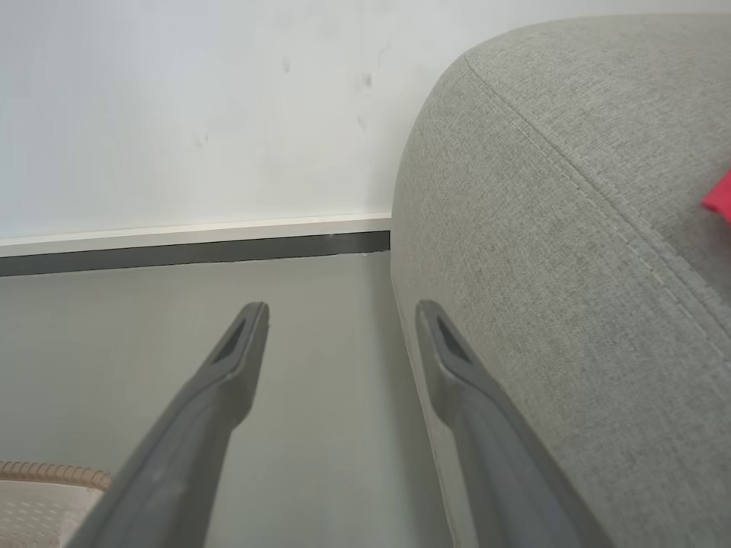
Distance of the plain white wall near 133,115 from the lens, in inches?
roughly 16.9 in
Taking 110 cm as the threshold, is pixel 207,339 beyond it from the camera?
nope
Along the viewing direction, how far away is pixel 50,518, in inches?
roughly 10.5 in
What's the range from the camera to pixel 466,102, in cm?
roughly 24.4 cm
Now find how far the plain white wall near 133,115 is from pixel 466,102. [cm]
roughly 39.4 cm
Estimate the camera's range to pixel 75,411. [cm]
roughly 41.8 cm
